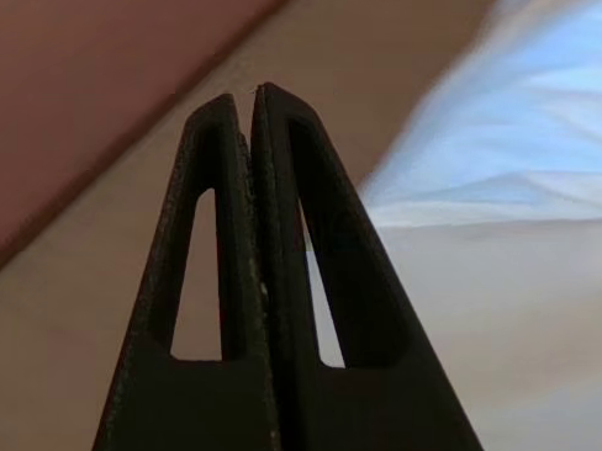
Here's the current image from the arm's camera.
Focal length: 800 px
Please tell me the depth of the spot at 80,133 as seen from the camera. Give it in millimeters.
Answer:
Close to 1312 mm.
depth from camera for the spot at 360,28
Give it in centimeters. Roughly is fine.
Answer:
It's roughly 191 cm from the lens.
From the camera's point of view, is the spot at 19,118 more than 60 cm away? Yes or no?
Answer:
Yes
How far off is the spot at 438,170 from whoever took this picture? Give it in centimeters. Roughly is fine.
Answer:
I'd estimate 64 cm.
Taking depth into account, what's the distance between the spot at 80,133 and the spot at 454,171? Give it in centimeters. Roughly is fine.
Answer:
About 84 cm apart.
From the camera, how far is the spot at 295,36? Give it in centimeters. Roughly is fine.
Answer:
Somewhere near 186 cm.
